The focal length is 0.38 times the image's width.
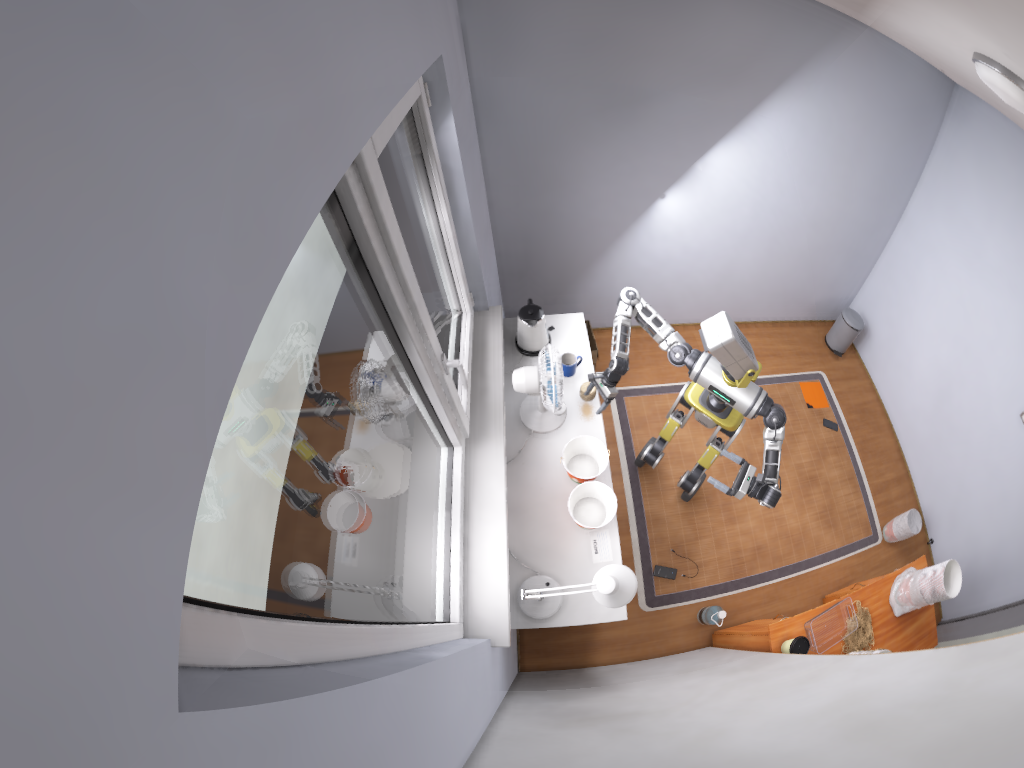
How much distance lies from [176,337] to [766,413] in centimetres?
152.0

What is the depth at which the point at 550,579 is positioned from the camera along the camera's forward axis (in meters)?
1.315

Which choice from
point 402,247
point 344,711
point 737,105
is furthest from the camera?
point 737,105

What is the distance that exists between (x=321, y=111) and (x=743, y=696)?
1.436 meters

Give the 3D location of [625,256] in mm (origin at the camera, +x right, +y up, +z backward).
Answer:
(739, 830, -2384)

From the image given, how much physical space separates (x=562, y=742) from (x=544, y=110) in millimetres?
2373

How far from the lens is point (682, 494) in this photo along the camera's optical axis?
214.2cm

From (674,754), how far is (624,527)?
1719mm

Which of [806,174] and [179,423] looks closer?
[179,423]

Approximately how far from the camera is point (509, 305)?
2749mm

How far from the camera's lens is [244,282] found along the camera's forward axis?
0.206 m

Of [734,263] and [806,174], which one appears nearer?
[806,174]

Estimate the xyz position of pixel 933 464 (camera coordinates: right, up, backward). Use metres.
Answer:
(3.211, -0.613, -1.676)

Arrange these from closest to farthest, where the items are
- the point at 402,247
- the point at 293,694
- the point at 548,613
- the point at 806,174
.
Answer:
the point at 293,694, the point at 402,247, the point at 548,613, the point at 806,174

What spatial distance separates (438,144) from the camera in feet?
3.592

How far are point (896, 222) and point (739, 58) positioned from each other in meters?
2.042

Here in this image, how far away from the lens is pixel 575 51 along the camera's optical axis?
1321 mm

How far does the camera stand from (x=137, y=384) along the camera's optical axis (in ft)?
0.398

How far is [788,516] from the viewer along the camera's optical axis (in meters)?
2.003

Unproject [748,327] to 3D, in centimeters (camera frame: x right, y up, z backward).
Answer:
(200.5, 47.9, -287.8)

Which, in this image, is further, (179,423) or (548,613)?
(548,613)

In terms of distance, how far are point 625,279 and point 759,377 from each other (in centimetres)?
131.0

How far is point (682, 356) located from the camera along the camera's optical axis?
1368 millimetres
